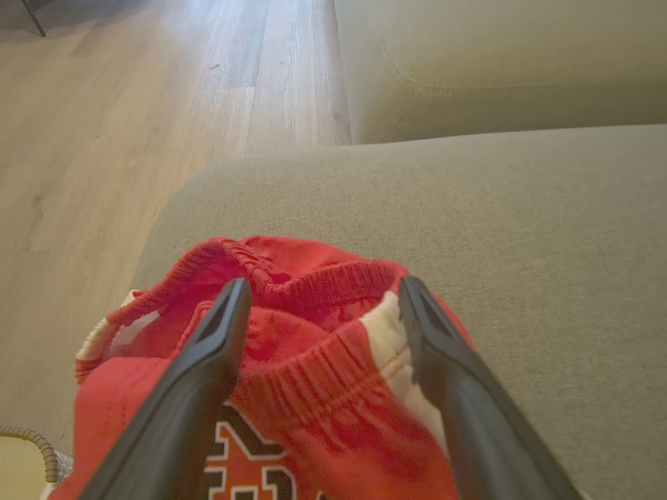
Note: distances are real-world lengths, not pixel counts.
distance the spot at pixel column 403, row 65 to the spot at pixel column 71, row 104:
112.0 cm
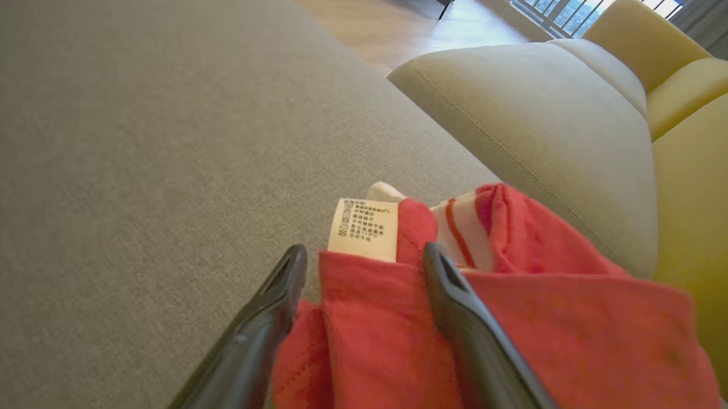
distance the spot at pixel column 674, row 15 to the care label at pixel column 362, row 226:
381.6 cm
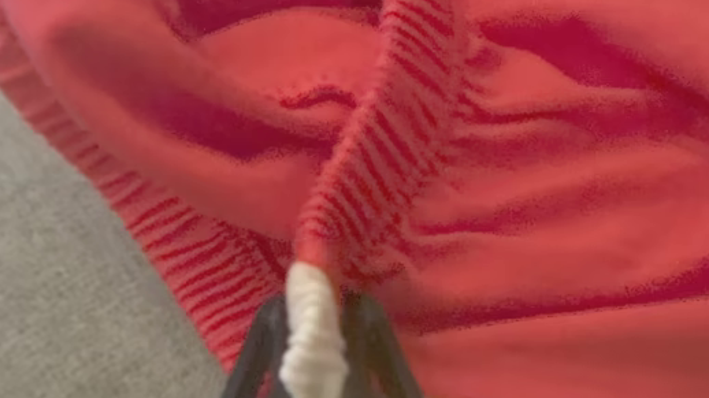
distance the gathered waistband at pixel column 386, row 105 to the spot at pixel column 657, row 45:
5.3 cm
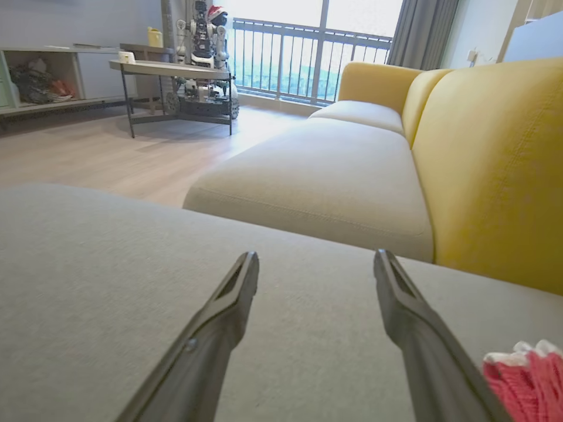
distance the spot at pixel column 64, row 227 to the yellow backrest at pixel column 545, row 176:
68.4 cm
